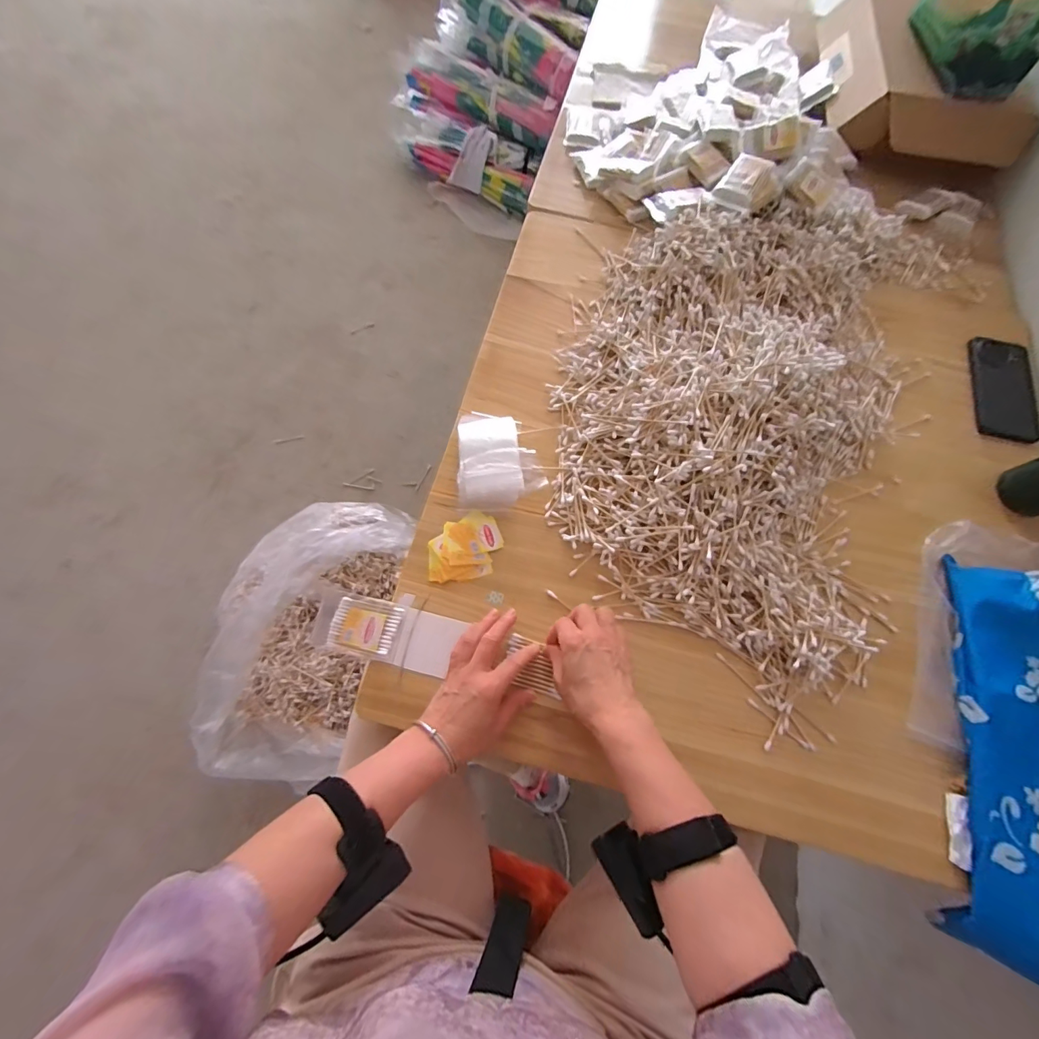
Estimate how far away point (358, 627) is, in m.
0.465
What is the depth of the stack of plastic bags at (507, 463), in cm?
52.5
